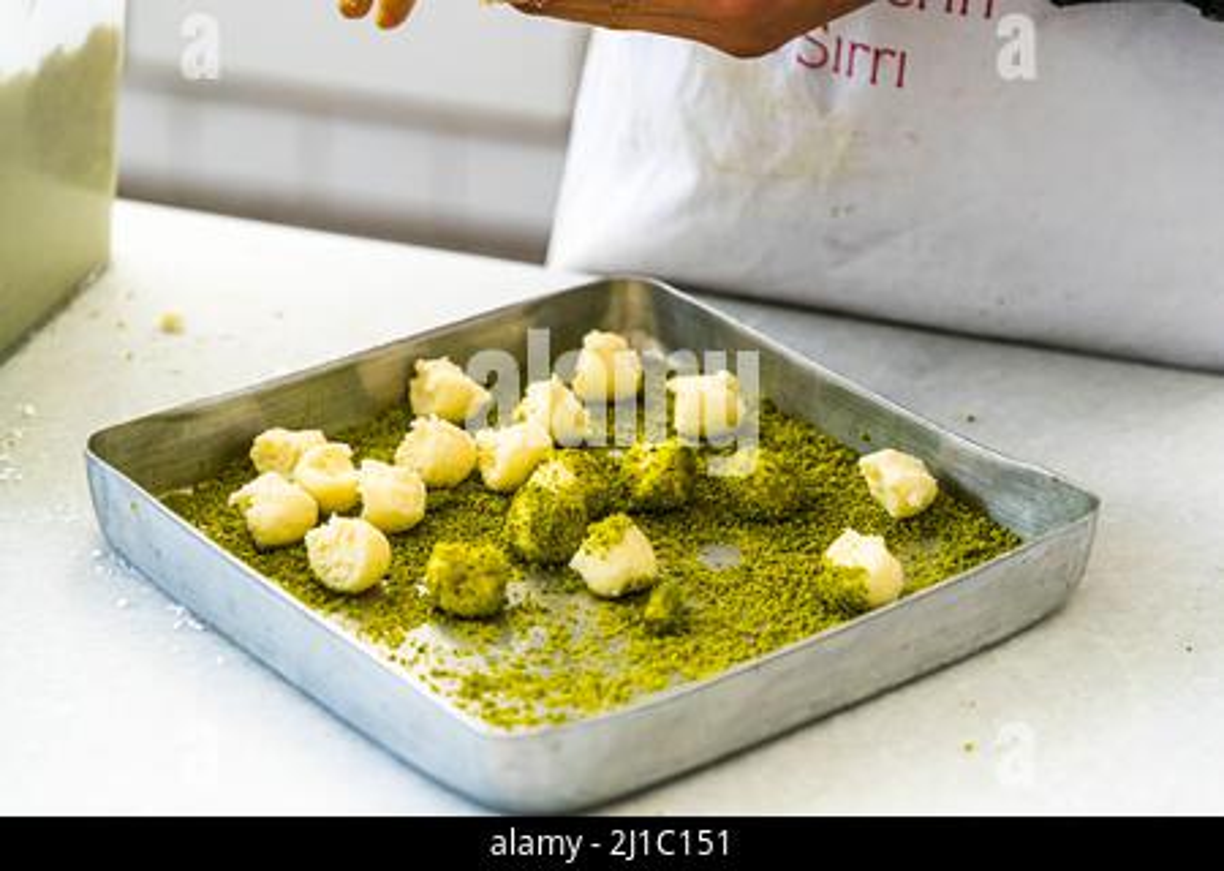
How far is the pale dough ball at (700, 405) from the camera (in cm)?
124.9
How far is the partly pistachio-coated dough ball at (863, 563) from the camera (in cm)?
107.2
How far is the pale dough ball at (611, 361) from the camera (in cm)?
129.3
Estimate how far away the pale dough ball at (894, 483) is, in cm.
116.0
